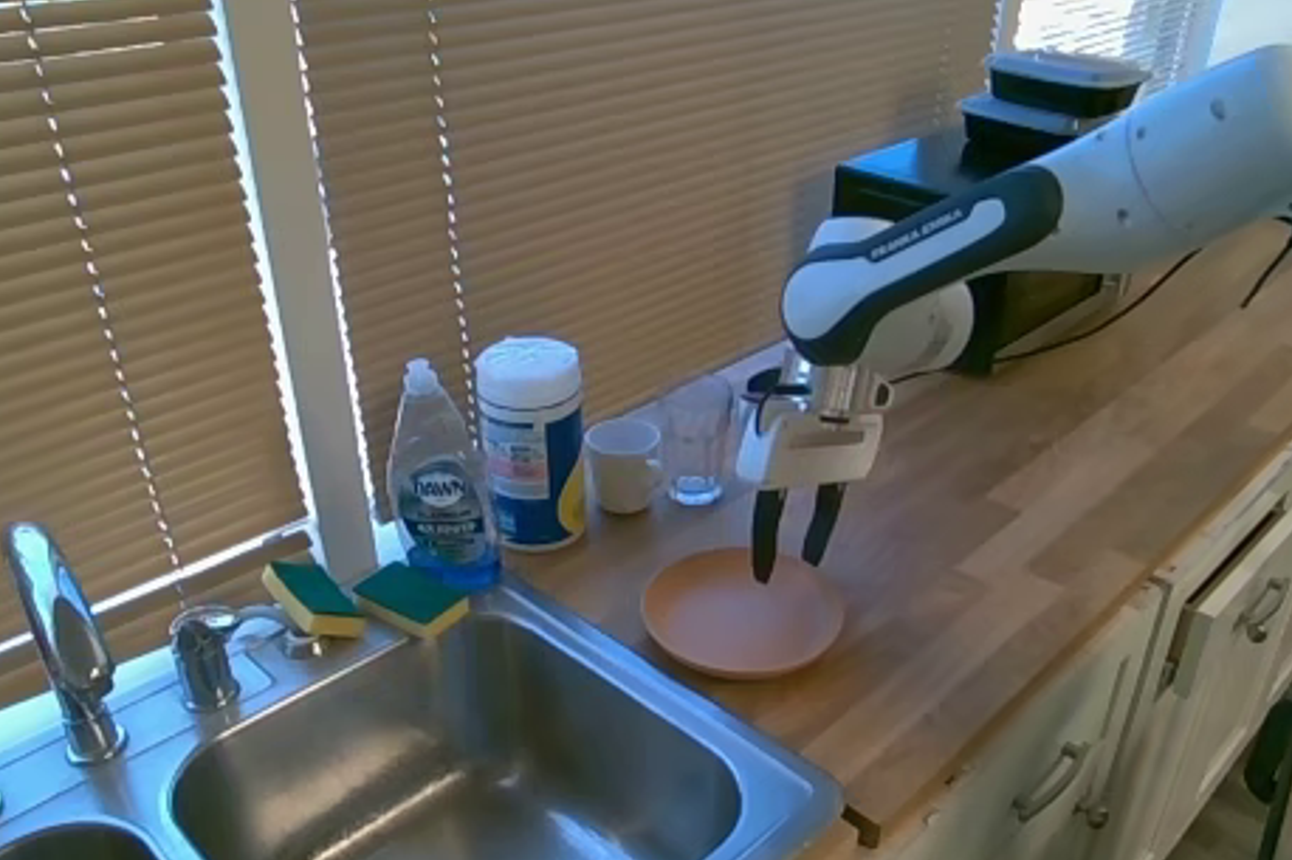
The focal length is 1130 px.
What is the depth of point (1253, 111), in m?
0.708
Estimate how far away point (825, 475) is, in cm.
110.1
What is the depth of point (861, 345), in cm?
92.0
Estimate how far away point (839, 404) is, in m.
1.051
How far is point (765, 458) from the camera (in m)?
1.021
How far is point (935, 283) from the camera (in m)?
0.852
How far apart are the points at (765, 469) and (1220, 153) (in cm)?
44.0
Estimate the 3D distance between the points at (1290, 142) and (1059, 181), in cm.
14.3
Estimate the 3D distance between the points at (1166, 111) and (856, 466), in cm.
47.1
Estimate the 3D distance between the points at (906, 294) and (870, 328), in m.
0.047
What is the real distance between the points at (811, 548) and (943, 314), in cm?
30.2
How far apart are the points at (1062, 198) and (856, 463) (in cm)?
39.9
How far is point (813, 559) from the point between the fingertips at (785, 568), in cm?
4.2
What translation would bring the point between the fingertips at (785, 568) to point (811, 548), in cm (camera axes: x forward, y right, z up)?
2.7, 3.0, 1.8
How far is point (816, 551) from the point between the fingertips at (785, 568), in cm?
4.4
